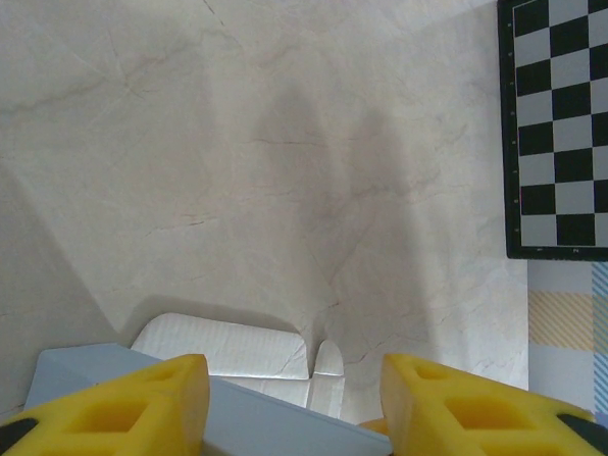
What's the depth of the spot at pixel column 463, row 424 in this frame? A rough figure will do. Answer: About 3 inches
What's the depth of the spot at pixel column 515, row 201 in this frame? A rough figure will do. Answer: About 22 inches
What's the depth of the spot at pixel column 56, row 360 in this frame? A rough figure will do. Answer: About 6 inches
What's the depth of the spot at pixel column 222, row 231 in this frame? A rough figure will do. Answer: About 8 inches
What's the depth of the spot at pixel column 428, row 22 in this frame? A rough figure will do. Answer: About 16 inches
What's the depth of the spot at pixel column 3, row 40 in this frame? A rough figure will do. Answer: About 6 inches
